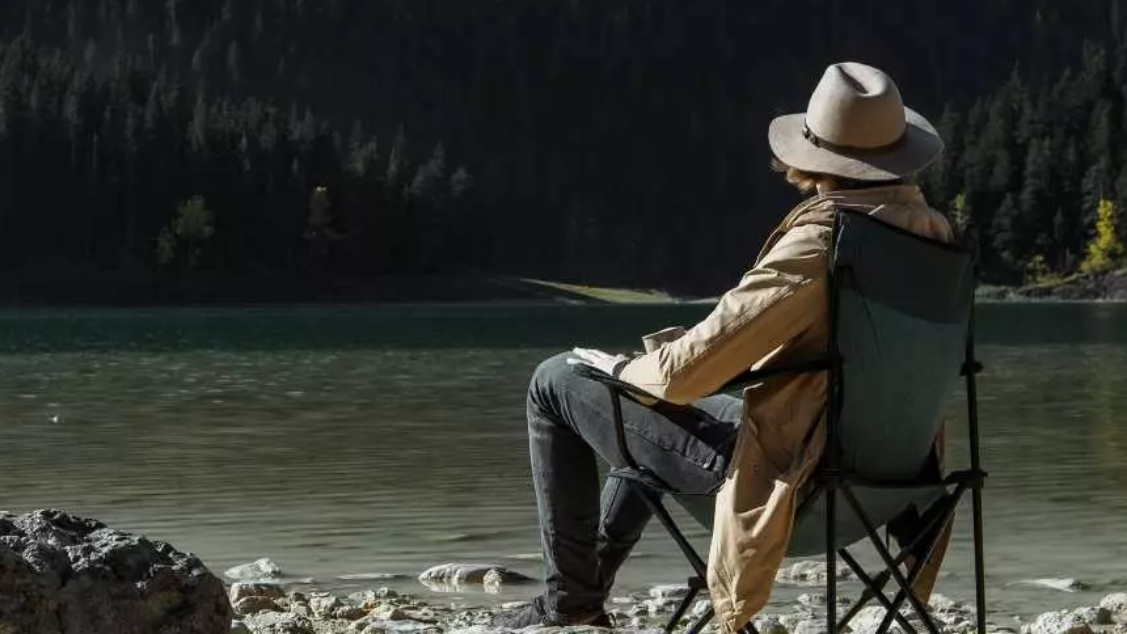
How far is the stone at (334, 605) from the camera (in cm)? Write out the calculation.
Endpoints: (307, 606), (367, 608)
Real span ≈ 30.2 cm
Span in pixels = √((367 − 307)² + (608 − 606)²) = 60 px
Focal length ≈ 2210 px
Depth = focal length × real span ÷ span in pixels = 2210 × 30.2 ÷ 60 = 1112.4 cm
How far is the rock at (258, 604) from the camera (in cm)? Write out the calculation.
Endpoints: (233, 607), (279, 602)
Real span ≈ 23.4 cm
Span in pixels = √((279 − 233)² + (607 − 602)²) = 46 px
Depth = focal length × real span ÷ span in pixels = 2210 × 23.4 ÷ 46 = 1124.2 cm
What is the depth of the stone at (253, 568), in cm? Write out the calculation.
Endpoints: (225, 570), (282, 570)
Real span ≈ 34.2 cm
Span in pixels = 282 − 225 = 57 px
Depth = focal length × real span ÷ span in pixels = 2210 × 34.2 ÷ 57 = 1326.0 cm
